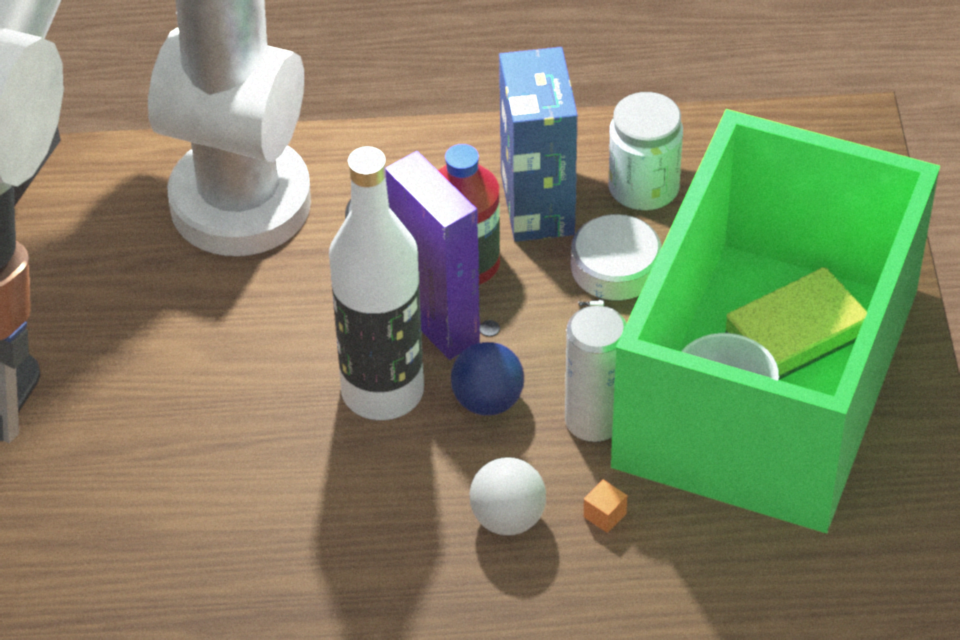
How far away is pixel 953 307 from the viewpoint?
3.24 meters

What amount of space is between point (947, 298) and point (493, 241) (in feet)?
3.50

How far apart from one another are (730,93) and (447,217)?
1367 millimetres

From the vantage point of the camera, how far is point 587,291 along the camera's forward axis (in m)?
2.38

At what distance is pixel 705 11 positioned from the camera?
3.60m

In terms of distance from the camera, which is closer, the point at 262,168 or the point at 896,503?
the point at 896,503

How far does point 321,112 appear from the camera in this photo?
11.415ft

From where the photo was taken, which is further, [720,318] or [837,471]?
[720,318]

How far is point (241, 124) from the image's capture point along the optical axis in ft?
7.51

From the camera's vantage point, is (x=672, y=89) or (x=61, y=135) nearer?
(x=61, y=135)

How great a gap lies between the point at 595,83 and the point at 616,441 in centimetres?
136.5

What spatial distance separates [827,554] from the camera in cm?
218.5

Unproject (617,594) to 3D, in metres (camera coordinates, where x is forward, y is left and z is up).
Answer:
(2.161, -0.118, -0.236)

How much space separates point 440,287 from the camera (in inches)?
89.09

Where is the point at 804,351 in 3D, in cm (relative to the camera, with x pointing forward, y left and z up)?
(229.4, -29.6, -2.9)

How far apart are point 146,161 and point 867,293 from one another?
28.34 inches

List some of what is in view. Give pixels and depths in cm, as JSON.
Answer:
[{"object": "can", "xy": [591, 372], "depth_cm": 218.7}, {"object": "sponge", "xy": [801, 321], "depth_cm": 231.4}]

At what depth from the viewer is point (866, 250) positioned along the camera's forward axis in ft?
7.69
